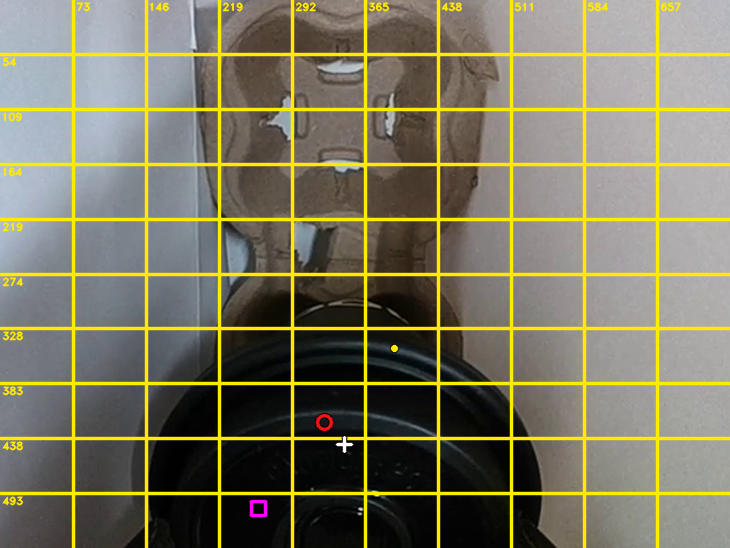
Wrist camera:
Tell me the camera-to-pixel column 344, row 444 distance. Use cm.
Pixel column 344, row 444 lies at roughly 7.6 centimetres from the camera.
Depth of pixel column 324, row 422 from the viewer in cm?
Pixel column 324, row 422 lies at roughly 7.5 centimetres from the camera.
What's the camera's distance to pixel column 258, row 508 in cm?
Seen from the camera, pixel column 258, row 508 lies at a depth of 7.8 centimetres.
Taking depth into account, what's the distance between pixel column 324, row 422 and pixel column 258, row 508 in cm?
distance from pixel column 324, row 422 to pixel column 258, row 508 is roughly 2.2 centimetres
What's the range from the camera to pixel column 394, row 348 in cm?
The estimated depth of pixel column 394, row 348 from the camera is 8.9 centimetres.
